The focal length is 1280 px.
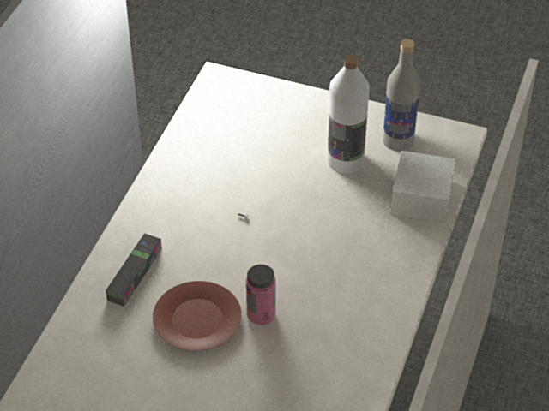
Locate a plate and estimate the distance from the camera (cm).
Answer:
(196,315), 270.4 cm

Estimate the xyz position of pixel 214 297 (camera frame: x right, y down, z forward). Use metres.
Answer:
(-0.127, 0.197, 2.731)

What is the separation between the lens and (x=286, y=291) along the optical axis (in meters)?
2.75

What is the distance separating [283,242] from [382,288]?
25.0 cm

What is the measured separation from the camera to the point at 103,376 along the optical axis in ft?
8.54

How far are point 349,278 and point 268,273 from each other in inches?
9.57

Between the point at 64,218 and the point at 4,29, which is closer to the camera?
the point at 4,29

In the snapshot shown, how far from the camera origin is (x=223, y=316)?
8.862 feet

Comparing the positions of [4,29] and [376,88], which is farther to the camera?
[376,88]

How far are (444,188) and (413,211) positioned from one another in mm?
90

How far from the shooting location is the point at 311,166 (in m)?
3.01

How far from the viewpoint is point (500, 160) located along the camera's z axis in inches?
106.30

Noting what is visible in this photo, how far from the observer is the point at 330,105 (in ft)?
9.46

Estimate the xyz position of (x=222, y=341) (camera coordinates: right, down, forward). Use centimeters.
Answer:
(-10.7, 28.1, 264.3)

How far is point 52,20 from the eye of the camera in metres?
2.86

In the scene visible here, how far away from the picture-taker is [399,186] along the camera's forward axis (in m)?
2.86

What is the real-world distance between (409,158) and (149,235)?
617 mm
